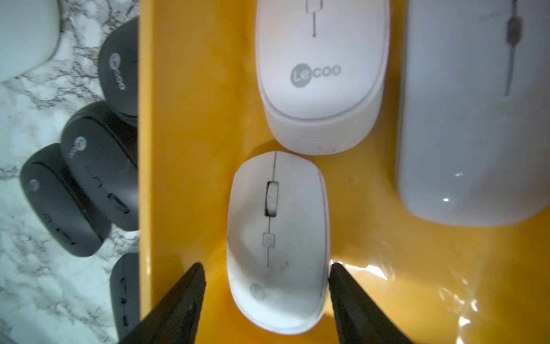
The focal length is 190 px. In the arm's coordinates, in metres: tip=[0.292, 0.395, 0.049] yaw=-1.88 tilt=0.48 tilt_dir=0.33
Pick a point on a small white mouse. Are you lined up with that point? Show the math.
Small white mouse: pixel (278, 238)
Spot straight below the gripper: (269, 277)
Offset right in the image ≈ 0.005 m
Offset up in the image ≈ 0.020 m
Image right, in the arm's axes = (cos(yaw), sin(yaw)) = (cos(-1.88), sin(-1.88)) = (-0.304, -0.953)
Image up, in the arm's axes = (-sin(yaw), cos(yaw)) = (0.953, -0.304)
Move = offset right · image right + offset up · image up = 0.005 · (-0.304, -0.953) + 0.020 · (0.953, -0.304) = (0.018, -0.011) m
Goal = tip + move = (0.292, 0.395) + (0.018, -0.011) = (0.310, 0.384) m
Distance to move = √(0.018² + (-0.011)²) = 0.021 m
Lined up (within 0.02 m)? 0.021 ≥ 0.02, so no
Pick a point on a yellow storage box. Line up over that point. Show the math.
Yellow storage box: pixel (184, 148)
Spot straight below the gripper: (269, 277)
Offset right in the image ≈ -0.032 m
Offset up in the image ≈ 0.059 m
Image right, in the arm's axes = (cos(yaw), sin(yaw)) = (cos(-1.88), sin(-1.88)) = (-0.304, -0.953)
Image up, in the arm's axes = (-sin(yaw), cos(yaw)) = (0.953, -0.304)
Move = offset right · image right + offset up · image up = -0.032 · (-0.304, -0.953) + 0.059 · (0.953, -0.304) = (0.066, 0.013) m
Goal = tip + move = (0.292, 0.395) + (0.066, 0.013) = (0.358, 0.408) m
Distance to move = √(0.066² + 0.013²) = 0.067 m
Lined up already (within 0.02 m)? 0.067 ≥ 0.02, so no
